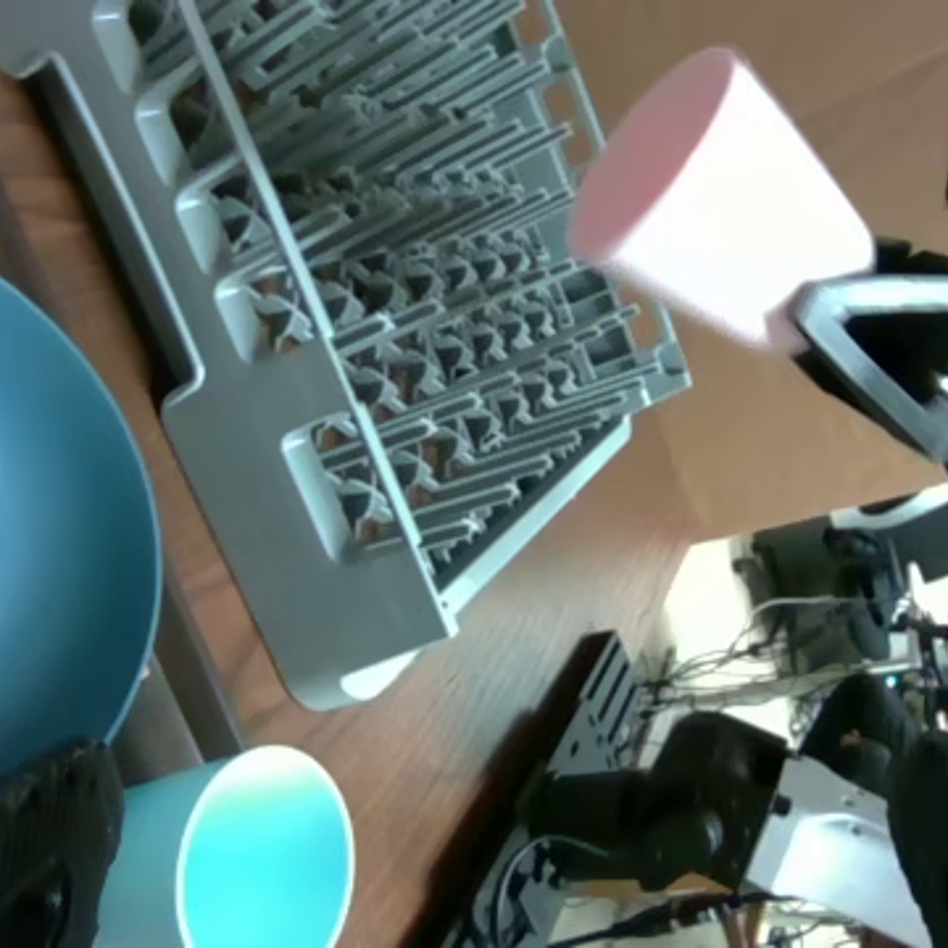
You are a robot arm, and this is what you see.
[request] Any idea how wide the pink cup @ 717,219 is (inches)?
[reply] About 3.0 inches.
